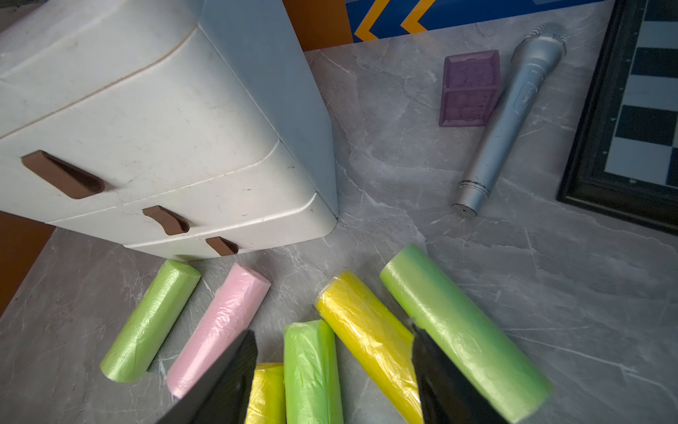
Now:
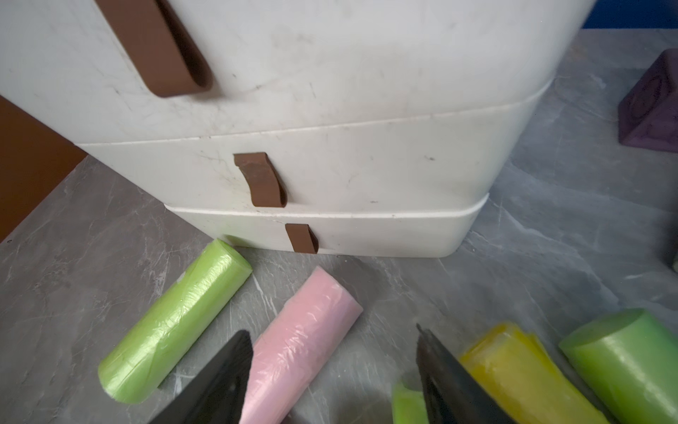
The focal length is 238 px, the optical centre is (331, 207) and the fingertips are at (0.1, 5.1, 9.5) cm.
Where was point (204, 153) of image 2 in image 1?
[125, 212]
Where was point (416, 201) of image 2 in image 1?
[267, 209]
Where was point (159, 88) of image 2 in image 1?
[74, 196]
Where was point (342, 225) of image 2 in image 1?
[239, 232]
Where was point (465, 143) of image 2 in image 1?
[255, 179]
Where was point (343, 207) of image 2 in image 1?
[229, 221]
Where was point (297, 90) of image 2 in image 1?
[150, 178]
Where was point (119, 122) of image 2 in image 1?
[66, 207]
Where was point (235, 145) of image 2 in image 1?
[139, 205]
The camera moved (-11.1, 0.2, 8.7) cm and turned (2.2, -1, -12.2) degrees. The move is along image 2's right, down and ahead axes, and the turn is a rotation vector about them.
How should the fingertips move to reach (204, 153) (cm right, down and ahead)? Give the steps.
Match in image 1: (125, 212)
Lens distortion: small
Without the rotation = (125, 212) rotated by (-2.2, 1, 12.2) degrees = (135, 178)
Disparity in x = 135 - 204 = -69 px
Pixels from centre = 135 - 331 = -196 px
Depth = (focal length * move right - pixels from centre * move ahead) / disparity = (238 * (-11.1) - (-196) * 8.7) / (-69) = (-2641.8 - (-1705.2)) / (-69) = -936.6 / (-69) = 13.6 cm
Right of the camera ≈ -7.3 cm
Down from the camera ≈ -2.8 cm
Offset = (right, down, depth) - fingertips = (-7.3, -2.8, 13.6) - (0.1, 5.1, 9.5) = (-7.4, -7.9, 4.1) cm
Between the fingers? no
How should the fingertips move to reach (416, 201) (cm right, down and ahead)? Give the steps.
Match in image 1: (267, 209)
Lens distortion: small
Without the rotation = (267, 209) rotated by (-2.2, 1, 12.2) degrees = (271, 205)
Disparity in x = 271 - 416 = -145 px
Pixels from centre = 271 - 331 = -60 px
Depth = (focal length * move right - pixels from centre * move ahead) / disparity = (238 * (-11.1) - (-60) * 8.7) / (-145) = (-2641.8 - (-522)) / (-145) = -2119.8 / (-145) = 14.6 cm
Right of the camera = (x - centre x) * depth / focal length = (416 - 331) * 14.6 / 238 = 5.2 cm
Down from the camera = (y - centre y) * depth / focal length = (201 - 207) * 14.6 / 238 = -0.4 cm
Offset = (right, down, depth) - fingertips = (5.2, -0.4, 14.6) - (0.1, 5.1, 9.5) = (5.1, -5.5, 5.1) cm
Between the fingers? no
